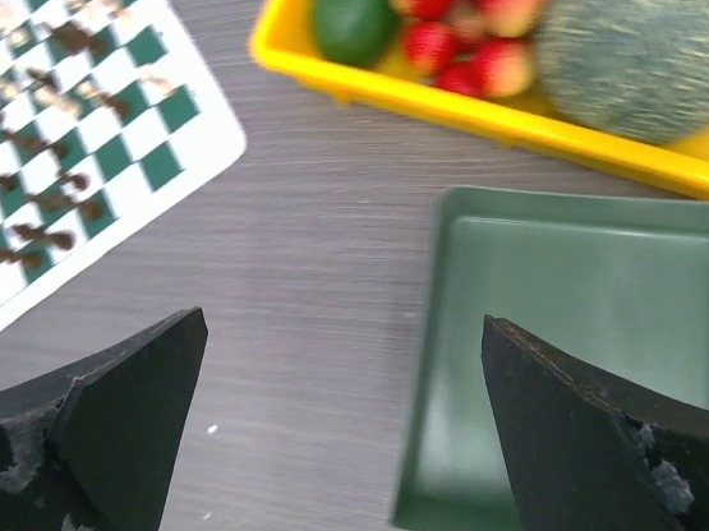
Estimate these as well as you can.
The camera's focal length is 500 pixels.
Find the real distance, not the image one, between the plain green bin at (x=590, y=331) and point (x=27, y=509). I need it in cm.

I get 31.8 cm.

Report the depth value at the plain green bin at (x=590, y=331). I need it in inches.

Roughly 12.5 in.

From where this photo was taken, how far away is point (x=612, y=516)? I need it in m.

Approximately 0.077 m.

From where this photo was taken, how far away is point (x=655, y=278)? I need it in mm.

The camera is 312 mm from point (x=655, y=278).

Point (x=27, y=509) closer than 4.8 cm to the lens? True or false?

False.

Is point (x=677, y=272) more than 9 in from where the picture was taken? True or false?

True.

